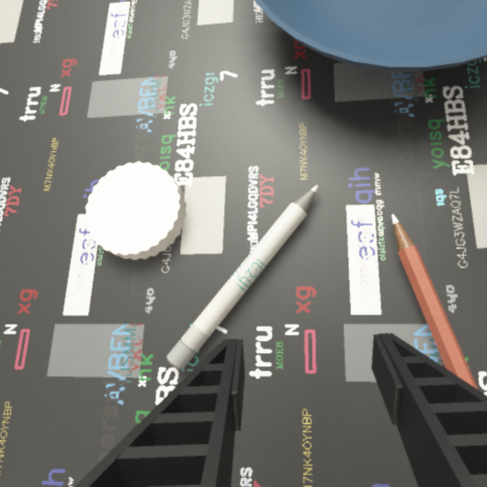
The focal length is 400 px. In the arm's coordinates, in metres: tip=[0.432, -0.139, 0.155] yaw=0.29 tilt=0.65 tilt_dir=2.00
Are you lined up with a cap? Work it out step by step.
Cap: at (136, 211)
Where the gripper would land if lowered vertically: (312, 354)
Offset right in the image: about -0.090 m
Offset up in the image: about 0.078 m
Image right, in the arm's axes = (cos(yaw), sin(yaw)) = (cos(0.29), sin(0.29)) = (0.958, 0.286)
Image up, in the arm's axes = (-sin(yaw), cos(yaw)) = (-0.286, 0.958)
Move = offset right * image right + offset up * image up = -0.090 * (0.958, 0.286) + 0.078 * (-0.286, 0.958) = (-0.109, 0.049) m
New position = tip + move = (0.432, -0.139) + (-0.109, 0.049) = (0.323, -0.090) m
Length of the move = sqrt((-0.109)^2 + 0.049^2) = 0.120 m
Lined up (within 0.02 m)? 0.120 >= 0.02, so no
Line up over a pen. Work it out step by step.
Pen: at (239, 281)
Where the gripper would land if lowered vertically: (312, 354)
Offset right in the image: about -0.034 m
Offset up in the image: about 0.036 m
Image right, in the arm's axes = (cos(yaw), sin(yaw)) = (cos(0.29), sin(0.29)) = (0.958, 0.286)
Image up, in the arm's axes = (-sin(yaw), cos(yaw)) = (-0.286, 0.958)
Move = offset right * image right + offset up * image up = -0.034 * (0.958, 0.286) + 0.036 * (-0.286, 0.958) = (-0.043, 0.025) m
New position = tip + move = (0.432, -0.139) + (-0.043, 0.025) = (0.389, -0.114) m
Length of the move = sqrt((-0.043)^2 + 0.025^2) = 0.050 m
Lined up to begin with (within 0.02 m)? 0.050 >= 0.02, so no
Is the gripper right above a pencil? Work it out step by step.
Pencil: at (431, 305)
Where the gripper would land if lowered vertically: (312, 354)
Offset right in the image: about 0.057 m
Offset up in the image: about 0.020 m
Image right, in the arm's axes = (cos(yaw), sin(yaw)) = (cos(0.29), sin(0.29)) = (0.958, 0.286)
Image up, in the arm's axes = (-sin(yaw), cos(yaw)) = (-0.286, 0.958)
Move = offset right * image right + offset up * image up = 0.057 * (0.958, 0.286) + 0.020 * (-0.286, 0.958) = (0.049, 0.035) m
New position = tip + move = (0.432, -0.139) + (0.049, 0.035) = (0.481, -0.104) m
Length of the move = sqrt(0.049^2 + 0.035^2) = 0.060 m
Lined up (within 0.02 m)? 0.060 >= 0.02, so no
